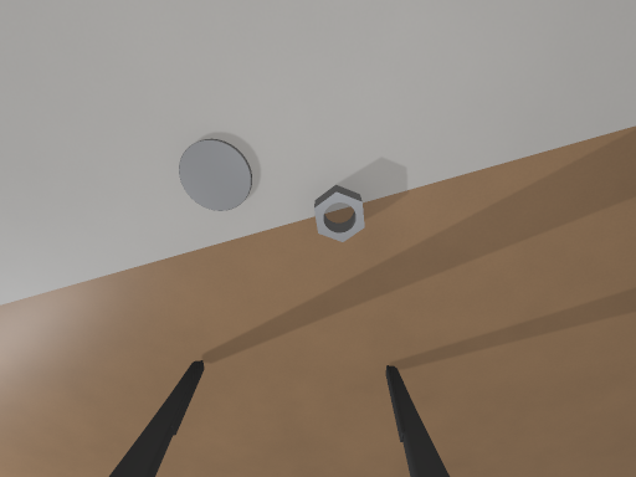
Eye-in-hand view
Q: Distance between the coin near 215,174 and pixel 71,18 please
A: 57 mm
Q: Depth-wise, how much farther is pixel 6,344 than pixel 455,227?
A: 34 mm
Q: How far away does the coin near 215,174 sit from the point where this was shot?
A: 104 mm
Q: Tell me how far it is between pixel 142,88 and the nut near 340,227.
A: 77 mm
Q: How far is the nut near 340,227 from where the picture was taken?
A: 109 mm
Q: Which is nearer in depth, pixel 375,199 or pixel 65,385?
A: pixel 375,199
Q: What's the range from the camera to pixel 142,88?
A: 95 mm
